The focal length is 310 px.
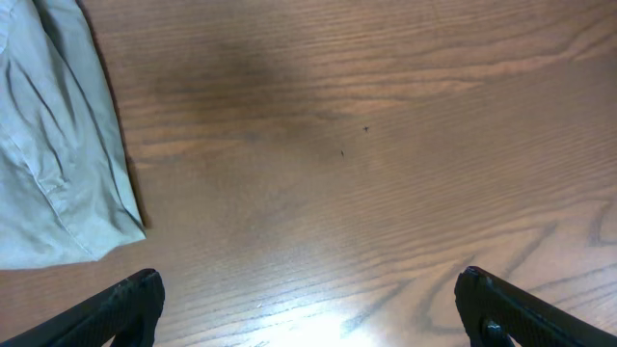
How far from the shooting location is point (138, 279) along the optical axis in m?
0.084

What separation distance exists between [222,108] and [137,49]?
0.332 feet

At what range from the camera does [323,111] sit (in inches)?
12.97

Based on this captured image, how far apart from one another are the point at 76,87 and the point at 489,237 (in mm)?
428

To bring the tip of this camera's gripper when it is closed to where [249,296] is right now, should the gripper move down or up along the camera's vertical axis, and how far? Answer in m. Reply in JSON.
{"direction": "down", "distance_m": 0.080}

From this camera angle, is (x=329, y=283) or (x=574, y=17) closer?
(x=329, y=283)

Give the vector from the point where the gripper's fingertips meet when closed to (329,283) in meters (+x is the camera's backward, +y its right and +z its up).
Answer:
(-0.209, 0.019, -0.073)

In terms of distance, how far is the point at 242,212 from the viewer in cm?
30.1

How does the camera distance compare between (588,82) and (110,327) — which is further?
(588,82)

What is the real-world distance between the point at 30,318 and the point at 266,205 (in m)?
0.216

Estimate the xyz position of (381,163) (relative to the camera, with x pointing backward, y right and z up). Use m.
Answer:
(-0.332, 0.074, 0.011)

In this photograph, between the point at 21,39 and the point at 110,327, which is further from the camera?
the point at 21,39

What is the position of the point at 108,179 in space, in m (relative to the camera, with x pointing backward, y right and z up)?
(-0.256, -0.167, -0.005)

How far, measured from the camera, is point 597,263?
0.357m

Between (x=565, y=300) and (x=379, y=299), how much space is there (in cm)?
21.8

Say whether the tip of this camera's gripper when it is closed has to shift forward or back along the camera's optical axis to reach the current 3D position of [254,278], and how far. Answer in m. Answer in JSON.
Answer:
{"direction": "forward", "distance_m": 0.198}

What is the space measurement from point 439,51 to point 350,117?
14.0cm

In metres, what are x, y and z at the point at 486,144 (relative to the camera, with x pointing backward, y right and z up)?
(-0.356, 0.201, 0.034)

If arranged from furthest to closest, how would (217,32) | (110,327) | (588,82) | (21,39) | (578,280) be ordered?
(588,82) → (578,280) → (217,32) → (21,39) → (110,327)

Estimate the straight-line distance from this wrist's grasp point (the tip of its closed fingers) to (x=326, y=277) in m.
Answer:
0.220

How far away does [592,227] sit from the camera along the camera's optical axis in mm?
364

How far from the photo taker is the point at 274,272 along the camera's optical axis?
0.297m

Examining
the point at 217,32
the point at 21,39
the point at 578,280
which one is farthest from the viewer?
the point at 578,280

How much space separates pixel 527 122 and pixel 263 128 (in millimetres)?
312

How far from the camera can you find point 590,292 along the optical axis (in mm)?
350

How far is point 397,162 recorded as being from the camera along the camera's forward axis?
13.19 inches

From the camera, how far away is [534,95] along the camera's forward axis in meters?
0.378
